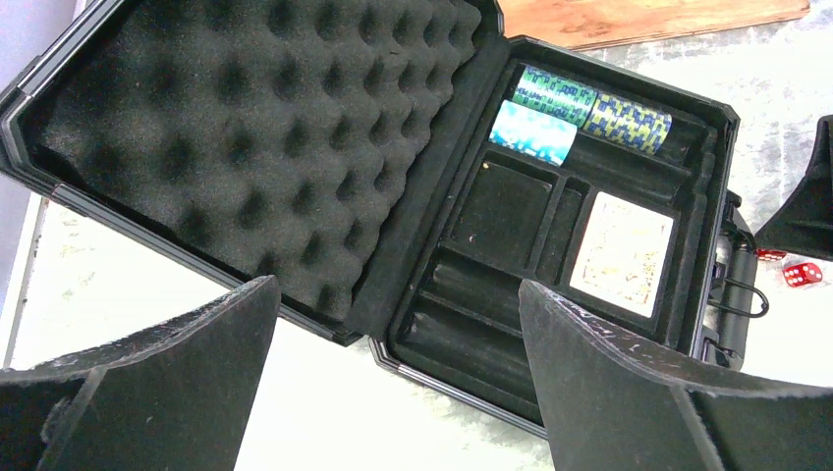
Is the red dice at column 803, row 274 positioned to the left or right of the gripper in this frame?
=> right
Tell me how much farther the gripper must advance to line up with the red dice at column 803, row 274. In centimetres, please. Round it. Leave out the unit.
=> 12
